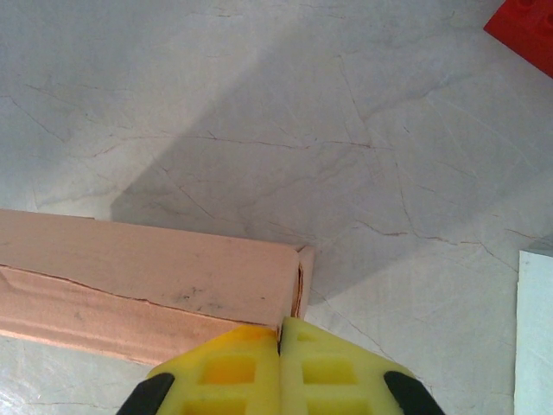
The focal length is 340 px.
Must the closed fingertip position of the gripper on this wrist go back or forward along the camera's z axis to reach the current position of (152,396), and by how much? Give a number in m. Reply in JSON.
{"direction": "back", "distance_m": 0.036}

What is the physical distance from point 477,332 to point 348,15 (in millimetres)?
199

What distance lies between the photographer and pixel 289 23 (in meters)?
0.211

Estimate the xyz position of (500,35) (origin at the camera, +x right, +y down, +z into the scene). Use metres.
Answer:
(0.125, -0.095, 0.184)

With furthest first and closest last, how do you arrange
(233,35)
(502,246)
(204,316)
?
(233,35) > (502,246) > (204,316)

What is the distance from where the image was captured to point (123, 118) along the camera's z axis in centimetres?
23.3

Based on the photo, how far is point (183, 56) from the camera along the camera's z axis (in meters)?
0.225

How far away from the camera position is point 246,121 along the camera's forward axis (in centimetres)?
21.6

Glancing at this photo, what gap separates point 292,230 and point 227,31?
0.443 ft

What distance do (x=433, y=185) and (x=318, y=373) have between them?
0.156 m

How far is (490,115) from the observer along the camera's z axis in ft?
0.619

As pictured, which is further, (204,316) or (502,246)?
(502,246)

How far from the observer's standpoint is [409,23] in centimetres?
19.8

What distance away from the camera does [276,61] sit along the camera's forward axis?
21.3 centimetres

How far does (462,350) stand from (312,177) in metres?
0.130

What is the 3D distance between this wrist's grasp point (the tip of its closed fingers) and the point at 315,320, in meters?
0.120

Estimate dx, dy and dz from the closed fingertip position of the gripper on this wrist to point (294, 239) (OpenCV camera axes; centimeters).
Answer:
(1.2, -1.6, 11.6)

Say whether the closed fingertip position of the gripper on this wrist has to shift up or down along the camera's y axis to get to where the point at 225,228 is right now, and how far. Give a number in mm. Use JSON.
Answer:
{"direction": "up", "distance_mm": 22}

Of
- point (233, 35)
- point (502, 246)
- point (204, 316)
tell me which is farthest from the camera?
point (233, 35)

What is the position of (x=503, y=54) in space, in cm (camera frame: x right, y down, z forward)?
(12.9, -8.6, 18.8)

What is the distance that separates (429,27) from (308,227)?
0.137 metres

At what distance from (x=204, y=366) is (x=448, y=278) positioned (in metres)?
0.168

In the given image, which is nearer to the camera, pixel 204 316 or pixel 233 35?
pixel 204 316

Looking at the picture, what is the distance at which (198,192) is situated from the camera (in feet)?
0.726

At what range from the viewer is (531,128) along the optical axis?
0.185 metres

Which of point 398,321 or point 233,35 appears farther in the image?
point 233,35

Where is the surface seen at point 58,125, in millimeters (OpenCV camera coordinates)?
(-154, -60, 243)
